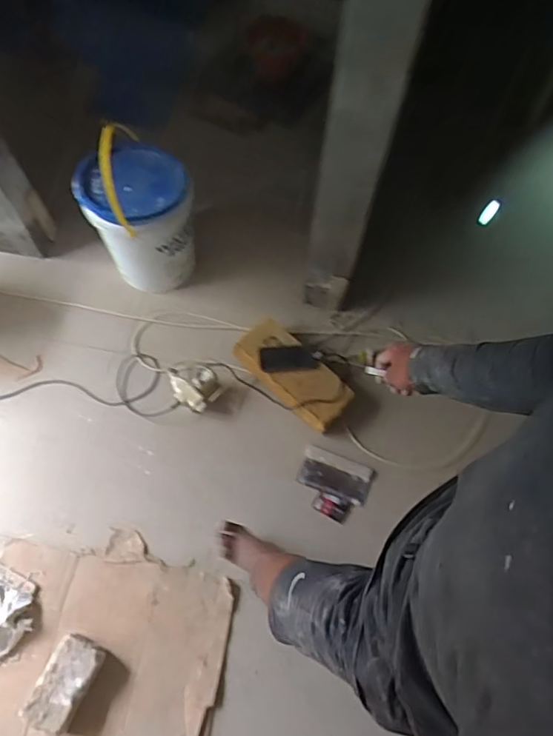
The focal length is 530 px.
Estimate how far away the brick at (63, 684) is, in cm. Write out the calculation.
Edge pixels: (88, 638), (38, 731)
Real span ≈ 25.9 cm
Span in pixels = √((88 - 38)² + (731 - 638)²) = 106 px
Distance = focal length · real span / span in pixels = 530 · 25.9 / 106 = 129.5 cm
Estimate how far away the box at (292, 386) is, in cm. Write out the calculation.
Edge pixels: (246, 332), (339, 416)
Real span ≈ 39.5 cm
Span in pixels = √((339 - 246)² + (416 - 332)²) = 125 px
Distance = focal length · real span / span in pixels = 530 · 39.5 / 125 = 167.5 cm
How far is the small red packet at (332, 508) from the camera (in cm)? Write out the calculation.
Edge pixels: (313, 499), (349, 515)
Real span ≈ 11.4 cm
Span in pixels = √((349 - 313)² + (515 - 499)²) = 39 px
Distance = focal length · real span / span in pixels = 530 · 11.4 / 39 = 154.9 cm
